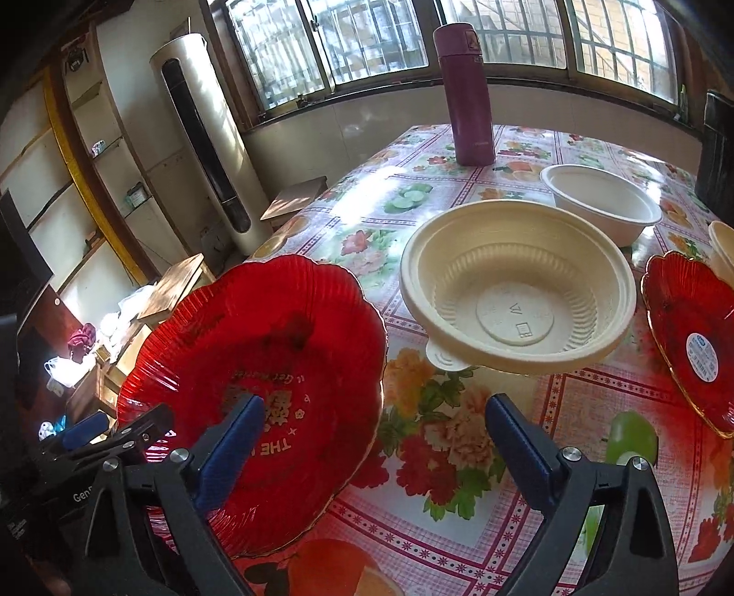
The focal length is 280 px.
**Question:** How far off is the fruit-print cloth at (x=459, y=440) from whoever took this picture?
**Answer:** 13.1 cm

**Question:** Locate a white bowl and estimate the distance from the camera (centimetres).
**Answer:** (x=601, y=202), 21.3 cm

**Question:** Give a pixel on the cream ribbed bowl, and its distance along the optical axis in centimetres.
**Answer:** (x=519, y=284), 18.8 cm

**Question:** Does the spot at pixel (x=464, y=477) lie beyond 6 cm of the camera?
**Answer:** yes

